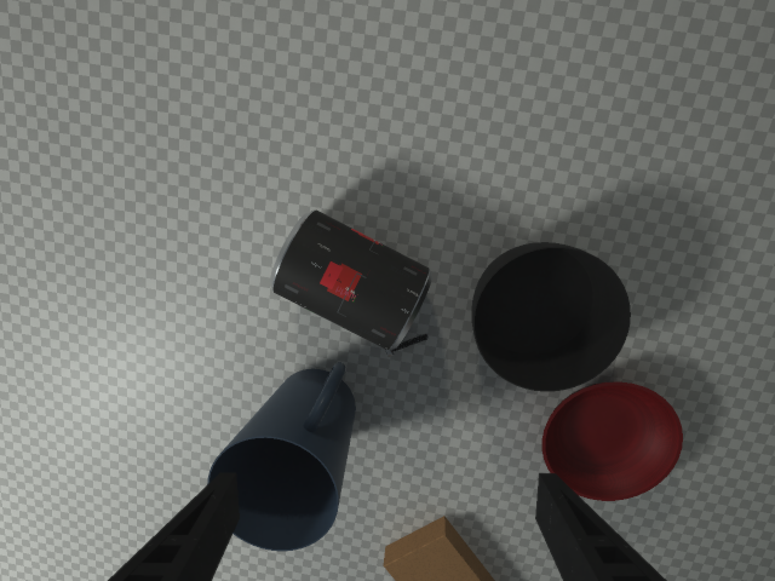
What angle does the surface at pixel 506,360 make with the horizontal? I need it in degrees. 81 degrees.
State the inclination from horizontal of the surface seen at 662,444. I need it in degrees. 52 degrees.
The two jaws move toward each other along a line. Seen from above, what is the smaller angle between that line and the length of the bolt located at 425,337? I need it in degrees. 23 degrees.
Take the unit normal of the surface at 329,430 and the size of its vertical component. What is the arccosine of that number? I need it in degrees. 86 degrees.
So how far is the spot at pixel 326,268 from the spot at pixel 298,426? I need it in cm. 11.5 centimeters.
